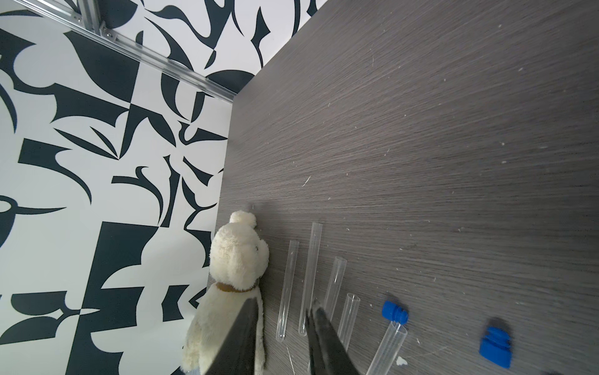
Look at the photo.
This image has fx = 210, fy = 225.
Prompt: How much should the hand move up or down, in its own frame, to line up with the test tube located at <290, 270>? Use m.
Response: Move 0.187 m down.

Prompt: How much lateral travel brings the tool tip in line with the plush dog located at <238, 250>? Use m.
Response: 0.085 m left.

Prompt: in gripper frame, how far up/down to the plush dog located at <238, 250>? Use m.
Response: It's 0.148 m down in the gripper's frame.

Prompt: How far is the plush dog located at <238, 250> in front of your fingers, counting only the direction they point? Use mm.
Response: About 201 mm, forward only.

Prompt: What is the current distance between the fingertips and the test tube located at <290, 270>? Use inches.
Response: Approximately 10.8 in.

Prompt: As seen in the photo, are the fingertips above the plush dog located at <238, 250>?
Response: No.

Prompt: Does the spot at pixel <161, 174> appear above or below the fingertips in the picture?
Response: In the picture, the spot at pixel <161, 174> is above the fingertips.

